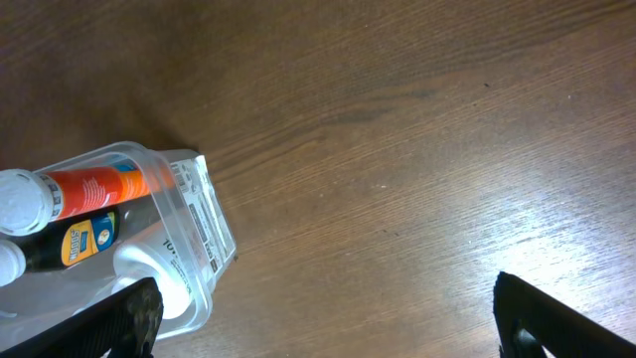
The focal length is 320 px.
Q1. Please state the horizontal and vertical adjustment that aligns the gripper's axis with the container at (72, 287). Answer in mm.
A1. Left by 254 mm; down by 170 mm.

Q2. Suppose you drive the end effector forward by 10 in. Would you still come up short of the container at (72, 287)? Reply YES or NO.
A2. NO.

